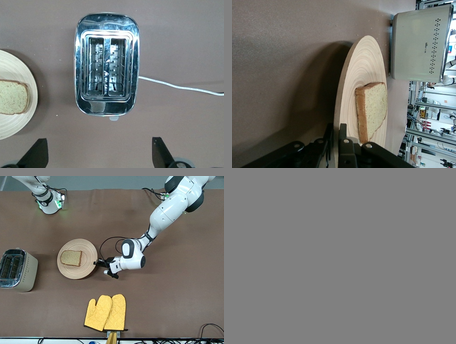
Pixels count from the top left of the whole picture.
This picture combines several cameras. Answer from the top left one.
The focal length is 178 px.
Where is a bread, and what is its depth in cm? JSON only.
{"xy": [4, 96], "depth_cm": 57.7}
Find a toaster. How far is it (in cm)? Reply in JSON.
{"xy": [106, 71], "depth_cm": 42.2}
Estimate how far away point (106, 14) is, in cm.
40.6
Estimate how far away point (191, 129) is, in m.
0.641
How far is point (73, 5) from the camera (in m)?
0.561
